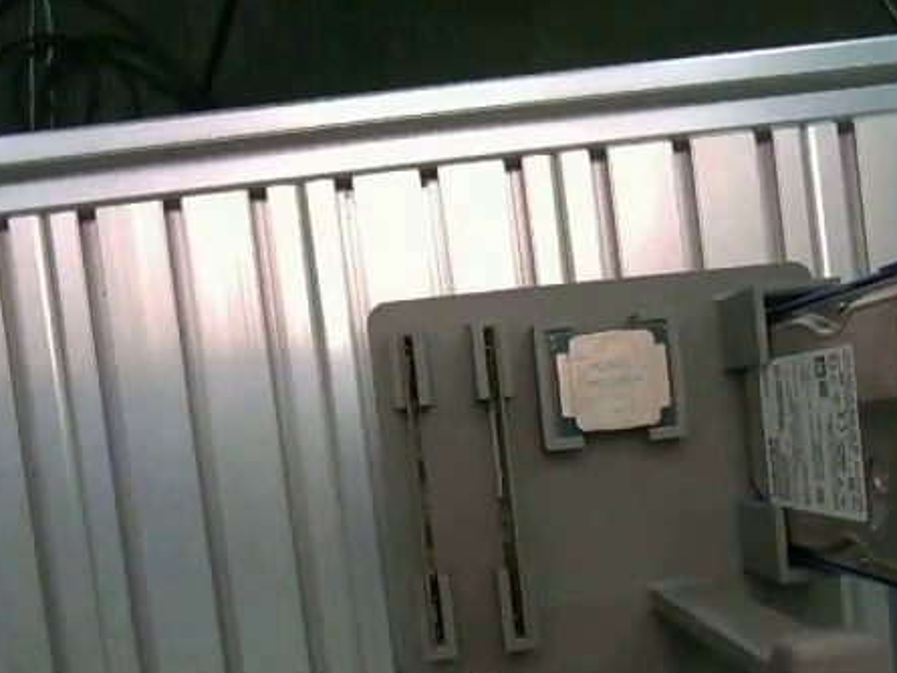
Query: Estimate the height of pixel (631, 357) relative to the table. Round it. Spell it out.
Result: Two centimetres.
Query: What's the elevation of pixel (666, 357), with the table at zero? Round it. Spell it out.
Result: Two centimetres.
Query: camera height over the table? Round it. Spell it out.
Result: Thirty-seven centimetres.
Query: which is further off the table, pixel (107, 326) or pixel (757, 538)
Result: Pixel (757, 538).
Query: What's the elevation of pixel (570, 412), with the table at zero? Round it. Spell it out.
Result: Two centimetres.
